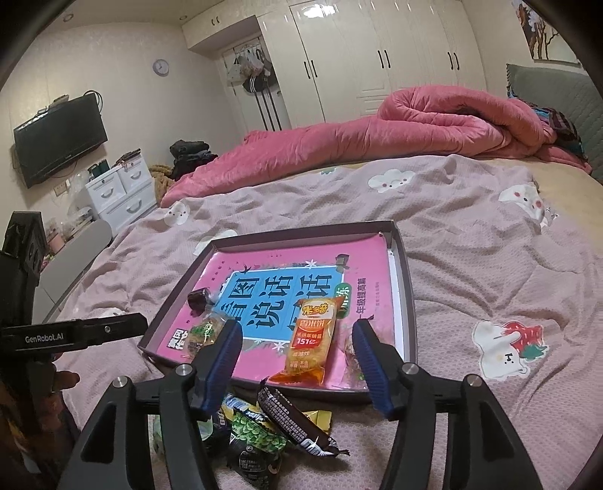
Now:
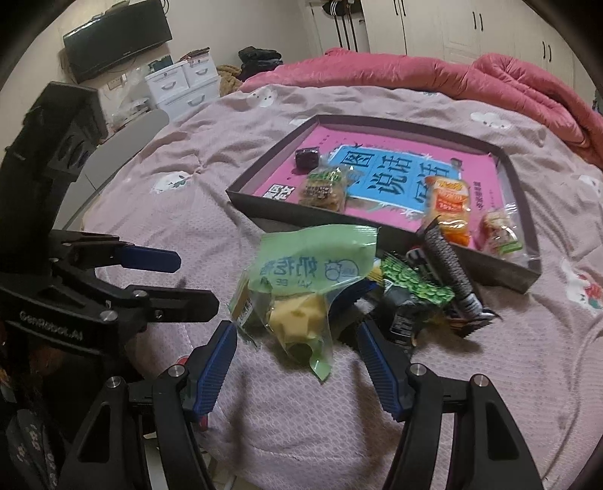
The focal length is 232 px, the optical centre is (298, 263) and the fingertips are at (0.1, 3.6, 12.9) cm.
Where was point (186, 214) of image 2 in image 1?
[117, 360]
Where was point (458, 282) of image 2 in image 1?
[289, 433]
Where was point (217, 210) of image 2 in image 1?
[137, 358]
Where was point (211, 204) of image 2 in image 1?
[133, 353]
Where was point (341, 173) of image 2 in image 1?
[216, 322]
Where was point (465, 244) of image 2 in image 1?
[316, 382]
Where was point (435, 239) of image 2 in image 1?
[264, 399]
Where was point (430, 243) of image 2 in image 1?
[261, 403]
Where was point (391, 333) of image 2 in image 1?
[242, 470]
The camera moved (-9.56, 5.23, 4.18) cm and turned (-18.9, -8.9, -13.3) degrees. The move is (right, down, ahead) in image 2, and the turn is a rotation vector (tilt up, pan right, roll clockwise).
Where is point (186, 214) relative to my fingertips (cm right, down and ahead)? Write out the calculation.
Match in image 1: (117, 360)
Lens distortion: too large to triangulate
Depth: about 25.9 cm
Right of the camera: about -14.0 cm
Down from the camera: about -6.2 cm
From the fingertips = (right, down, depth) - fingertips = (-14.0, -6.2, 25.9) - (0.1, 3.6, 12.9) = (-14.1, -9.8, 13.0) cm
Between the fingers? no
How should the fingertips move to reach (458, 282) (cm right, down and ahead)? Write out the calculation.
Match in image 1: (289, 433)
Lens distortion: too large to triangulate
Depth: about 10.9 cm
Right of the camera: about 9.1 cm
Down from the camera: about 1.1 cm
From the fingertips = (right, down, depth) - fingertips = (9.1, 1.1, 10.9) - (0.1, 3.6, 12.9) = (9.0, -2.5, -2.0) cm
Between the fingers? no
